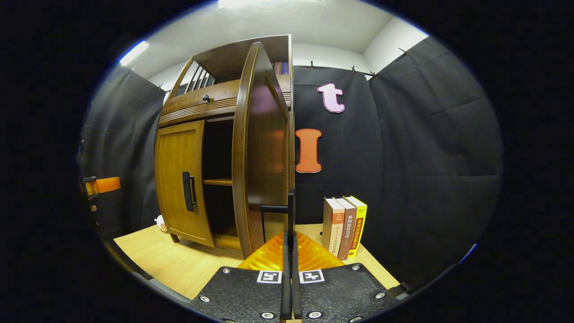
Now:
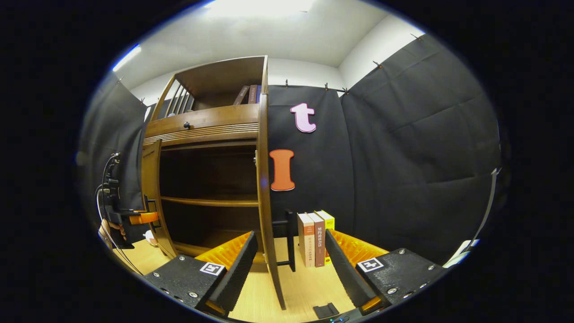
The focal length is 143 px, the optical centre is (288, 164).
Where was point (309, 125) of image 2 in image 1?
[338, 105]
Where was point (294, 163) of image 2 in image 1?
[321, 144]
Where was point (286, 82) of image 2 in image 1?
[311, 63]
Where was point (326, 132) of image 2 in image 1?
[355, 113]
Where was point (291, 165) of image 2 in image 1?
[318, 146]
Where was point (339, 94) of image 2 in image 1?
[367, 77]
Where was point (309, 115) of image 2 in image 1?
[337, 96]
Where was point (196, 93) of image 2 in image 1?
[217, 74]
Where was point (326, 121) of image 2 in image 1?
[354, 102]
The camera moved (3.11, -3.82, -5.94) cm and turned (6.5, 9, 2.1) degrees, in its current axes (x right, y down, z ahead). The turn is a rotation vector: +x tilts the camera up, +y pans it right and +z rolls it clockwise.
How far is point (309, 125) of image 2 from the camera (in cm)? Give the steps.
Match in image 1: (338, 105)
Lens distortion: too large to triangulate
Depth by eye ~ 110.0 cm
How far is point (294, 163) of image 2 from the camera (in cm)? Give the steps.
Match in image 1: (321, 144)
Lens distortion: small
Without the rotation = (321, 144) rotated by (-6.5, -9, -2.1) degrees = (297, 160)
Shift in x = 297 - 294 = 3 px, too small to triangulate
Depth by eye ~ 104.9 cm
